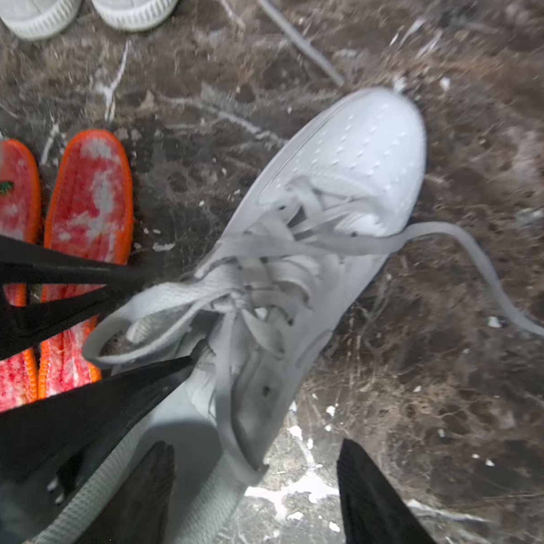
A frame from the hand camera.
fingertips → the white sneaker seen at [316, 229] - 90 millimeters
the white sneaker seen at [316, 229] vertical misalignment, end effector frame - 44 millimeters up
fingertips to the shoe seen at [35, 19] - 194 millimeters left, then 159 millimeters up, then 270 millimeters forward
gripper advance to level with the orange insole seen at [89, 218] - 178 millimeters
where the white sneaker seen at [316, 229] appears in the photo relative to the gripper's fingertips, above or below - above
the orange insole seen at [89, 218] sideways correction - 134 millimeters left
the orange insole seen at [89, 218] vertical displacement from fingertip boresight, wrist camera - 19 millimeters up
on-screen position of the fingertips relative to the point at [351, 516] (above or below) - above
